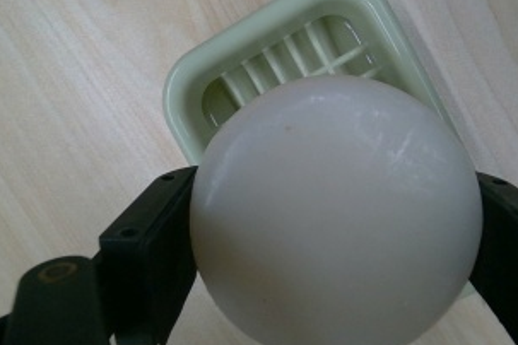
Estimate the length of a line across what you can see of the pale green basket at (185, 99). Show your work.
Physical size ≈ 8.1 cm
Opposite edges: (168, 79), (412, 49)
Apparent size = √((412 - 168)² + (79 - 49)²) = 246 px
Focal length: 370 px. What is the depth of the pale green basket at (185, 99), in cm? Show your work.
Distance from the camera = focal length · physical size / apparent size = 370 · 8.1 / 246 = 12.2 cm
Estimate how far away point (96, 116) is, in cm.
16.1
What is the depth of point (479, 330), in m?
0.164
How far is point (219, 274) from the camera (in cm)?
8.2
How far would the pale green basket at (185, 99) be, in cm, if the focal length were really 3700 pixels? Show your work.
Distance from the camera = focal length · physical size / apparent size = 3700 · 8.1 / 246 = 121.8 cm
